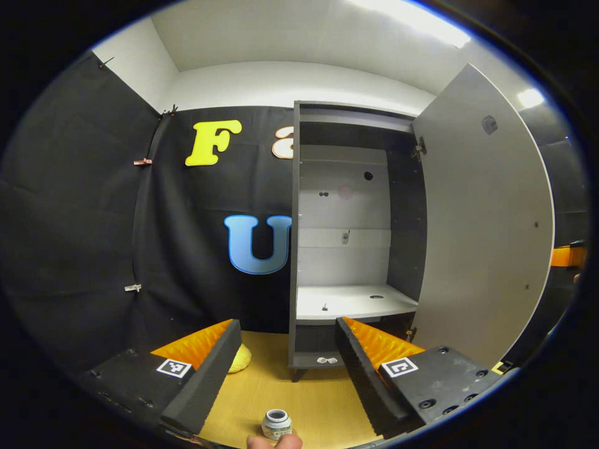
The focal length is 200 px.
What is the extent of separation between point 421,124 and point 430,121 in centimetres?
4.9

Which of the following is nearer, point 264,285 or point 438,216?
point 438,216

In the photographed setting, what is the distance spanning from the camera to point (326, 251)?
71.1 cm

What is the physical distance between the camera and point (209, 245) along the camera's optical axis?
82.6 cm

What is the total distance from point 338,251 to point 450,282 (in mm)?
433

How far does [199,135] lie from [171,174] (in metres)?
0.276

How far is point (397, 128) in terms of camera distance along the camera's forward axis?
46.0 cm

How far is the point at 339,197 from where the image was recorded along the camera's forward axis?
2.378ft

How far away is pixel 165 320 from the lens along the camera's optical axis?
2.455 ft

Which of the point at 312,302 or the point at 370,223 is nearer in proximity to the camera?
the point at 312,302

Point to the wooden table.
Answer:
[320, 399]

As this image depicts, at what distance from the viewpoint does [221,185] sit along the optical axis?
0.843 meters

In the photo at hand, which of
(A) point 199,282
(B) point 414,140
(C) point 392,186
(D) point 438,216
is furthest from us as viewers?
(A) point 199,282

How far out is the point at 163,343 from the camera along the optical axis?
2.327 feet

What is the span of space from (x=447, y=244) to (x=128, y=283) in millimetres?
1167

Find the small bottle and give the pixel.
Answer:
[276, 424]

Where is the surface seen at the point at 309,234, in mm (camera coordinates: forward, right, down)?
(707, 35, 42)

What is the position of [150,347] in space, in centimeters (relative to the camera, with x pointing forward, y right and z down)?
(62.8, -77.3, 74.4)

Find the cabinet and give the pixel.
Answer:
(344, 249)

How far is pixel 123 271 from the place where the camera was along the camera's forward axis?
0.601 meters
